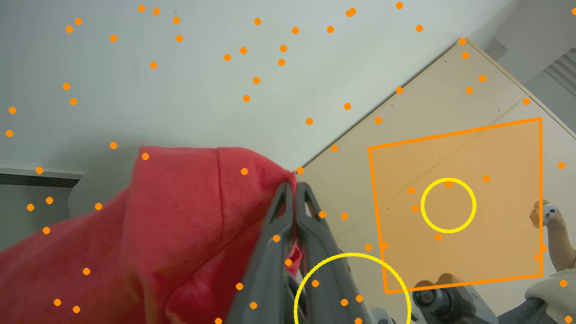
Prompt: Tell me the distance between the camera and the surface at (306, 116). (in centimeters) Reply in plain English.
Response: Roughly 110.6 centimeters from the viewpoint.

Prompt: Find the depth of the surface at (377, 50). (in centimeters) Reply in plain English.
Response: About 98.6 centimeters.

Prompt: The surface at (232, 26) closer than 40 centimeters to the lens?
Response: no

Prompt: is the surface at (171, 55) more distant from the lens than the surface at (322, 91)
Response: no

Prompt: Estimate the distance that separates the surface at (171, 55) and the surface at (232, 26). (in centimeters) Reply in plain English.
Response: Looks like 16.9 centimeters.

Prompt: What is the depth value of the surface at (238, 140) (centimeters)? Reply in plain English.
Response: The depth is 94.9 centimeters.

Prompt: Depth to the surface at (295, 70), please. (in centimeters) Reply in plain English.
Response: 81.1 centimeters or so.

